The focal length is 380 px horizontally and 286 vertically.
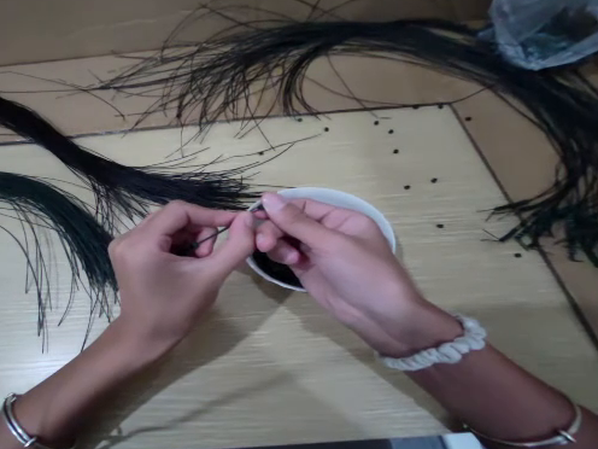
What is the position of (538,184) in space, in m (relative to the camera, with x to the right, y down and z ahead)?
(0.209, -0.047, 0.415)

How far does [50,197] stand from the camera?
1.075 ft

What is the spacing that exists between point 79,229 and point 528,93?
50.3 cm

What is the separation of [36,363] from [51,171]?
0.244 meters

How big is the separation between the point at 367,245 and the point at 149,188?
0.228 meters

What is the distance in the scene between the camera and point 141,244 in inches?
7.35

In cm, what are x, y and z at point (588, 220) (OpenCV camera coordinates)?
(23.3, -0.2, 38.8)

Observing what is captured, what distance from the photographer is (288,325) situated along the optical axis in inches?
11.99

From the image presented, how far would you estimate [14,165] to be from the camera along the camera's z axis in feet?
1.130

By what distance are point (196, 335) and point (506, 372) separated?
0.657 feet

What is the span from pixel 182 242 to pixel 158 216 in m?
0.039

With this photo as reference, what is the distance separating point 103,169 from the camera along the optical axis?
357mm

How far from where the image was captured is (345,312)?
0.232m

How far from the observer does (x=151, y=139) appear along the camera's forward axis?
0.385m

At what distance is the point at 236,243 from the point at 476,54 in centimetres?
46.5

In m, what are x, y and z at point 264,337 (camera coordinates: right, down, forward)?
(-0.029, 0.119, 0.295)

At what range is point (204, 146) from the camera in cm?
39.5

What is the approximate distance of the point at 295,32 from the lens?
1.635ft
